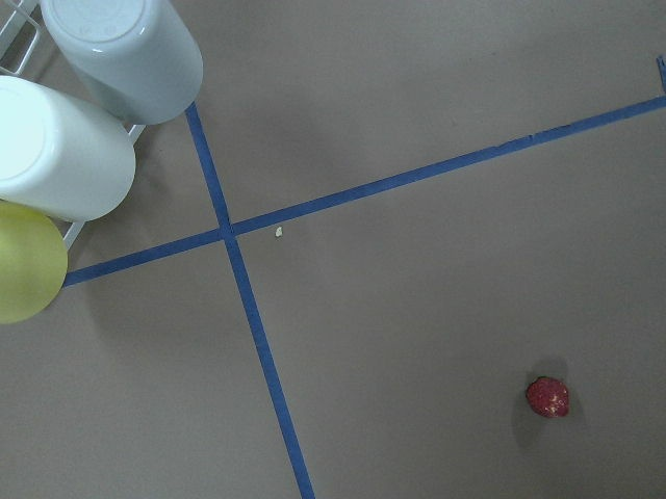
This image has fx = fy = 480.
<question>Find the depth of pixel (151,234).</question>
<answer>38.6 centimetres</answer>
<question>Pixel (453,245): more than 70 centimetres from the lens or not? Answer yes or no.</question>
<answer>no</answer>
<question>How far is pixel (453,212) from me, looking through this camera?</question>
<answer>40.2 centimetres</answer>
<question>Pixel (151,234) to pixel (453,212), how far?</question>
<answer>24.6 centimetres</answer>
